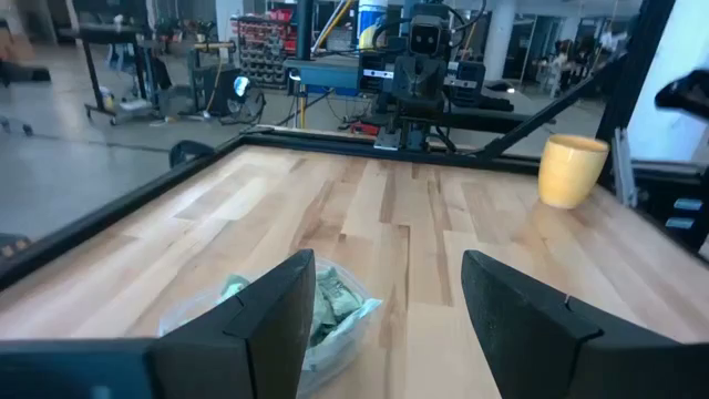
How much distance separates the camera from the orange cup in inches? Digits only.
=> 21.7
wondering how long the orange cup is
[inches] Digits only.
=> 4.9
